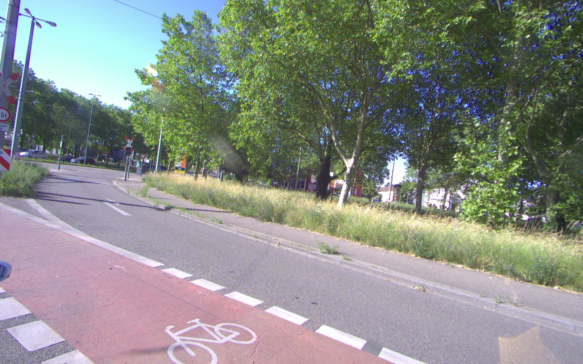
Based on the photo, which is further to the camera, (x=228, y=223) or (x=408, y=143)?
(x=408, y=143)

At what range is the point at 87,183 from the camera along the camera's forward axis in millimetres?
20627

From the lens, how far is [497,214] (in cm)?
1270

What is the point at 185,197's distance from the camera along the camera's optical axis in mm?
16715

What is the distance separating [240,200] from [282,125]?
13.9m

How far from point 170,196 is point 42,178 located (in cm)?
902

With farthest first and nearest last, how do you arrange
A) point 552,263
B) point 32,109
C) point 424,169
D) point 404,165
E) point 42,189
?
point 32,109, point 404,165, point 424,169, point 42,189, point 552,263

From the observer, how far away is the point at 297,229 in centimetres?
1064

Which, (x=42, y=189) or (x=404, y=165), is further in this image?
(x=404, y=165)

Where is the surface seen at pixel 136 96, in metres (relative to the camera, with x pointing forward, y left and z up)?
(22.22, 11.57, 6.66)

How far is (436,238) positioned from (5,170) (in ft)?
47.7

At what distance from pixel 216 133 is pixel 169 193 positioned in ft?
25.9

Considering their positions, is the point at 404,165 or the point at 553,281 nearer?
the point at 553,281

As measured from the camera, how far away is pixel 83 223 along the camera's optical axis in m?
7.58

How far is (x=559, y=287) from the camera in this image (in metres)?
6.42

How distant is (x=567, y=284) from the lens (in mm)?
6498

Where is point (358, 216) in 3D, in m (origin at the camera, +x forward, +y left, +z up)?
(10.89, -2.38, -0.90)

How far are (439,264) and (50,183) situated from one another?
2026cm

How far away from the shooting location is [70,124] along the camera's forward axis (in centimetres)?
6995

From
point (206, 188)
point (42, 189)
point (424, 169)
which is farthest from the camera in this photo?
point (424, 169)

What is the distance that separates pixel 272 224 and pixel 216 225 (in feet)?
6.76

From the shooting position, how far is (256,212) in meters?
12.6

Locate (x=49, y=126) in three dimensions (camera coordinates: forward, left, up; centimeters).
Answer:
(6194, 5029, 1273)
